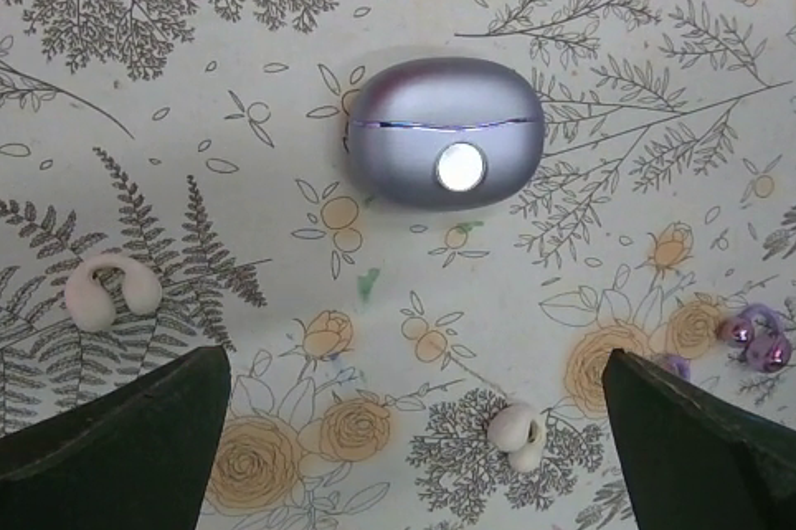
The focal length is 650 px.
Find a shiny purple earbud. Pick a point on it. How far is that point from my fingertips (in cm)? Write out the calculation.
Where the fingertips would meet: pixel (417, 365), depth ≈ 14.9 cm
Shiny purple earbud: pixel (768, 350), depth ≈ 27.1 cm
Ahead = object depth - fingertip depth = 27.1 - 14.9 = 12.2 cm
Right of the fingertips ≈ 14.7 cm
Down from the fingertips ≈ 0.9 cm
Distance = √(ahead² + right² + down²) = √(12.2² + 14.7² + 0.9²) = 19.1 cm
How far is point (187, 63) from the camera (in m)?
0.198
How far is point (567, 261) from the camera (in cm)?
24.9
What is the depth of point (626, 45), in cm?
23.2
